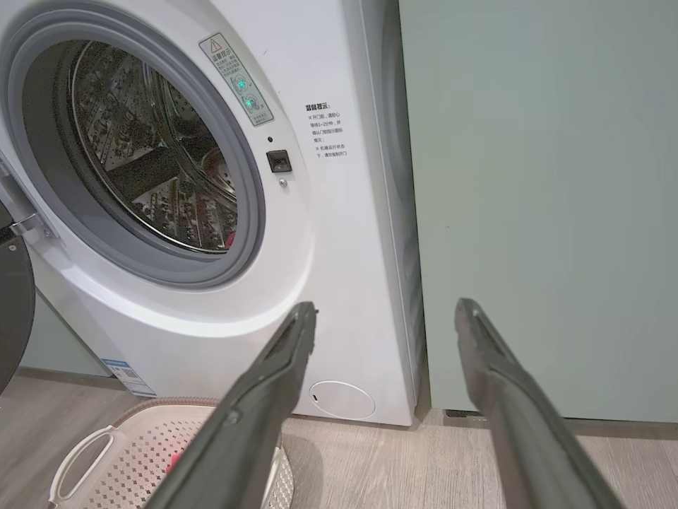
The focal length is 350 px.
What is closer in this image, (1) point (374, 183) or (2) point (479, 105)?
(2) point (479, 105)

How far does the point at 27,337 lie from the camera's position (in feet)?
1.762

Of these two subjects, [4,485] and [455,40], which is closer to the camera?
[455,40]

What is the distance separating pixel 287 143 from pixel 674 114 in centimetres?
33.3

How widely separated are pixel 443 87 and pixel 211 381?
1.991 feet

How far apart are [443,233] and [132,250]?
45.9 cm

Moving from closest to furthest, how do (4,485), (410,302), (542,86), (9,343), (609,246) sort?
(542,86), (609,246), (410,302), (9,343), (4,485)

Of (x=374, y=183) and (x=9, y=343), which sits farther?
(x=9, y=343)

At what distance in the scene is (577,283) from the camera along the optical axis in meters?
0.336

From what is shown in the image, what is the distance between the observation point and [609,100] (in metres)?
0.239

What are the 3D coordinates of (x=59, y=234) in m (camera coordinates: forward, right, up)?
(0.542, -0.405, 0.029)

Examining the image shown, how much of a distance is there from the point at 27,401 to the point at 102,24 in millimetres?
967

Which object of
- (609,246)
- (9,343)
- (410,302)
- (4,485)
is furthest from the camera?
(4,485)

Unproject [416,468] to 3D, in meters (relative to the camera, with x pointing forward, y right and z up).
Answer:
(0.538, 0.124, -0.344)

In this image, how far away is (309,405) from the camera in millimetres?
611

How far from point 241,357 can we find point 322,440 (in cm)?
21.3

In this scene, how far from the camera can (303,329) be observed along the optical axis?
0.093 metres

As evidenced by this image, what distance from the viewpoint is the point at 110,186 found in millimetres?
578

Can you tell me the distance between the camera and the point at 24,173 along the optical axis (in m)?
0.489

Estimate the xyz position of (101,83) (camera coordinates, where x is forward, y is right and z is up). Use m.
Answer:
(0.624, -0.404, 0.291)

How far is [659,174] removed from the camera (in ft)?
0.841

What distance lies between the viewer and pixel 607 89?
23.6 centimetres

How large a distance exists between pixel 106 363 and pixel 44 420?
0.293 meters
